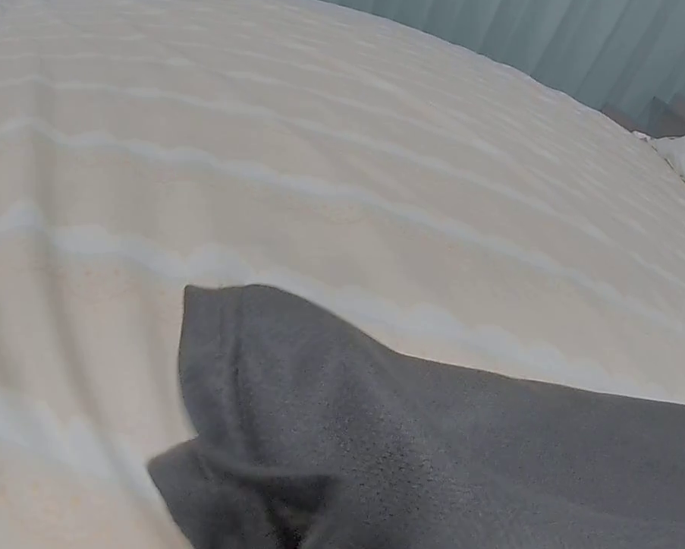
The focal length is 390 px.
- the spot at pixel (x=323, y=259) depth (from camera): 158mm
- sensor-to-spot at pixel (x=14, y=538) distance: 54mm
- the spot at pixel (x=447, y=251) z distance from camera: 194mm
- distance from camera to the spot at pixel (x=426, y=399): 147mm
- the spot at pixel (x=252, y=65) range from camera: 332mm
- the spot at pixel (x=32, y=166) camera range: 148mm
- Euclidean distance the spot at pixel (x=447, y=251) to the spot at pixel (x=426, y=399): 77mm
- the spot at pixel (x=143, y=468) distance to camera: 78mm
